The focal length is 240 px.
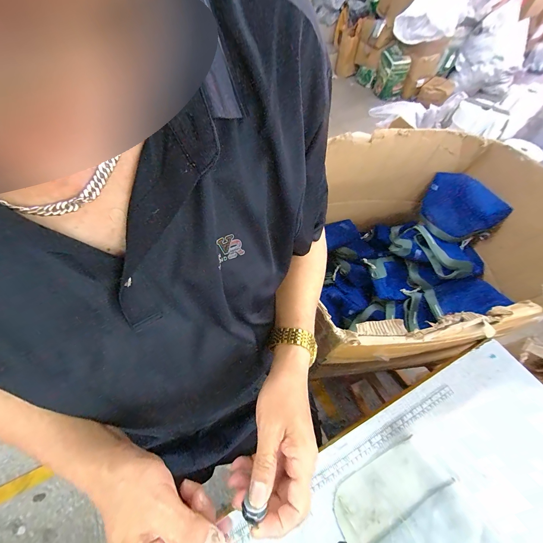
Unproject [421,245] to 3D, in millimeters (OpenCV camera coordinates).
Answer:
(499, -87, 807)

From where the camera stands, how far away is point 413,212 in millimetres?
923

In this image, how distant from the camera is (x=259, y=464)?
225 mm

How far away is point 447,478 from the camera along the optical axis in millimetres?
399

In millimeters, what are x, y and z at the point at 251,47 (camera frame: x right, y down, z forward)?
(-12, -142, 155)

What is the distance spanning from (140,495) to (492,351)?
0.672 meters

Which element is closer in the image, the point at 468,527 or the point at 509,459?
the point at 468,527

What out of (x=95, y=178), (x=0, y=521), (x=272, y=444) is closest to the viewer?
(x=95, y=178)

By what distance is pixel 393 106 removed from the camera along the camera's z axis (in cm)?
201.5

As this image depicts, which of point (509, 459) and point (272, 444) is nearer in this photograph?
point (272, 444)

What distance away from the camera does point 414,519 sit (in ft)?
1.229

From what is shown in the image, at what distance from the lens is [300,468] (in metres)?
0.221

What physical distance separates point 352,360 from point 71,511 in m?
1.233

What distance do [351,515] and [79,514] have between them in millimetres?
1162

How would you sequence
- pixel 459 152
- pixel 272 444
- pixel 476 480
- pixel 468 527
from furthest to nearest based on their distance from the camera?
pixel 459 152 → pixel 476 480 → pixel 468 527 → pixel 272 444

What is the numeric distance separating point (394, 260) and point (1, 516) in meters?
1.772

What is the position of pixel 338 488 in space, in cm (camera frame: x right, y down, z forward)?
(11.0, 36.0, 40.3)

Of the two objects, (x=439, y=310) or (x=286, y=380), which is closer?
(x=286, y=380)

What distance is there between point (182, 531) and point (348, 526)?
0.334 m

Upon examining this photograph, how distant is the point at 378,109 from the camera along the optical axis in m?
1.948

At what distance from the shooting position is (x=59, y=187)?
13.5cm

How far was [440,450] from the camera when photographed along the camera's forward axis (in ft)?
1.392

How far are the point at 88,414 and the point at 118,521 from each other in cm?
10.2
